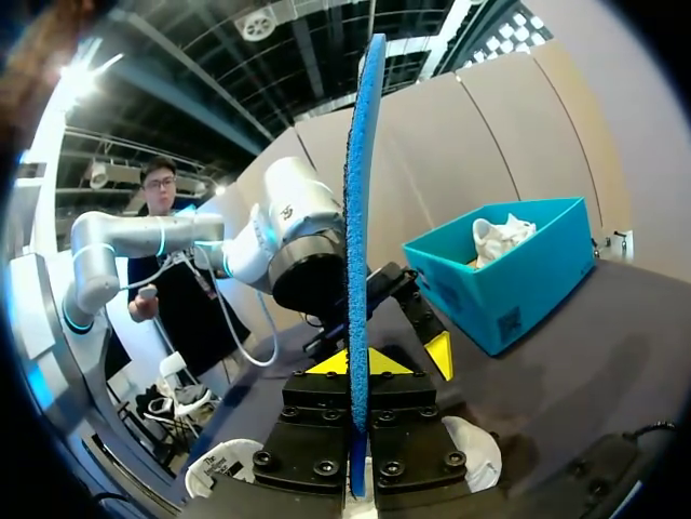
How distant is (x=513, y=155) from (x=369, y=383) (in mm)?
2000

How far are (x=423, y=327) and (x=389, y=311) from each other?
438mm

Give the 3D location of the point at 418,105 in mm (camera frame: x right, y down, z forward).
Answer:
(459, -1283, 1450)

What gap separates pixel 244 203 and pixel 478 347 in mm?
2043

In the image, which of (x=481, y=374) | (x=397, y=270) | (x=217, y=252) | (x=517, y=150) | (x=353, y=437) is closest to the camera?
(x=353, y=437)

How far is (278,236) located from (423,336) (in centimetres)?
20.1

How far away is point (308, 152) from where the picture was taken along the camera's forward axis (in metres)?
1.452

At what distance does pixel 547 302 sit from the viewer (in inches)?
10.36

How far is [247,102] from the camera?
4105 mm

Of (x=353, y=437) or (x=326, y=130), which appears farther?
(x=326, y=130)

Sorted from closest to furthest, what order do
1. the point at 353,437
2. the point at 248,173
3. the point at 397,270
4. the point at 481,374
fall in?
the point at 353,437, the point at 397,270, the point at 481,374, the point at 248,173

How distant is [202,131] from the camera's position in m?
3.857

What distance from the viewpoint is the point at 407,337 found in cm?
44.2

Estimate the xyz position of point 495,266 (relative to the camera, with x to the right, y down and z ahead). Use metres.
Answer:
(0.163, 0.001, 0.243)

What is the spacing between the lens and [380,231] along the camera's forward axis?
1648mm

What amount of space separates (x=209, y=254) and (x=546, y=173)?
2208mm

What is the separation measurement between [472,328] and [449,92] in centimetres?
189.5

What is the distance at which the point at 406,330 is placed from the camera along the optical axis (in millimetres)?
473

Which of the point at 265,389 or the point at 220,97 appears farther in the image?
the point at 220,97

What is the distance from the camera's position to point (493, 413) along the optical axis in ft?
0.619

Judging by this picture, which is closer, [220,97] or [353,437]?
[353,437]

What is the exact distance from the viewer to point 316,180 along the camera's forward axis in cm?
30.2

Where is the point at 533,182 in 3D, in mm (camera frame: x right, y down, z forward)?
(1408, -681, 1365)
